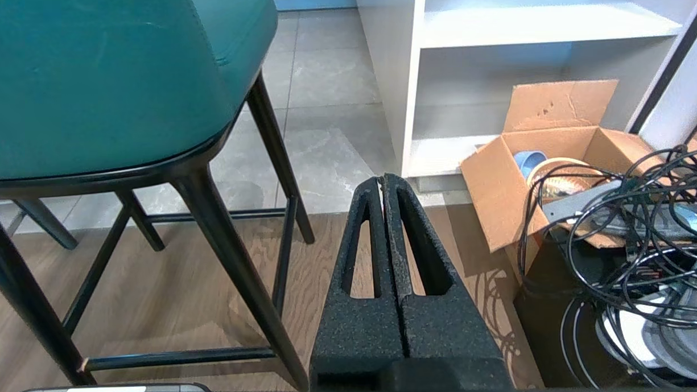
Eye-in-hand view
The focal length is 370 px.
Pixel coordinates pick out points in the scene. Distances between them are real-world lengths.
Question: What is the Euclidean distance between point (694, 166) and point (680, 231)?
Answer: 13.1 centimeters

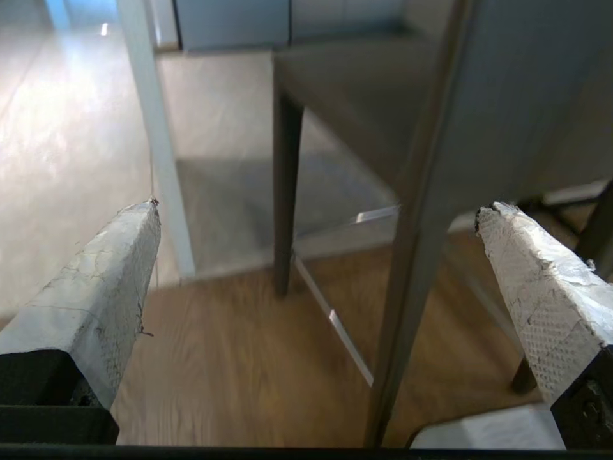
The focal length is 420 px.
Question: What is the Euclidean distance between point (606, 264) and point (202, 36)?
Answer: 220.0 centimeters

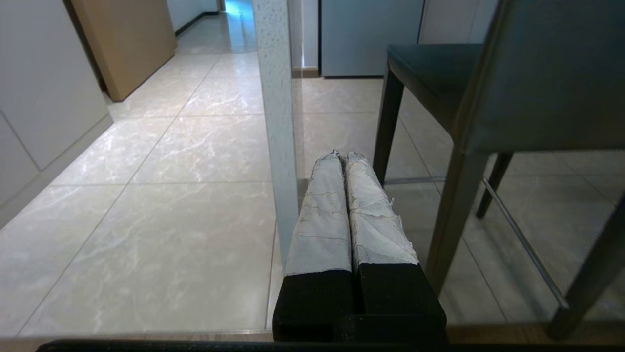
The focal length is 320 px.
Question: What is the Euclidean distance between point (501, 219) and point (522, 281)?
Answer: 24.7 centimeters

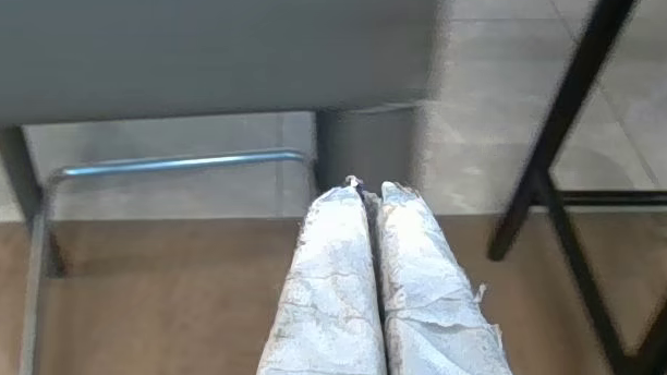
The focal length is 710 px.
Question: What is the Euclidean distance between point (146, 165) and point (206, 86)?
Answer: 72.6 centimeters

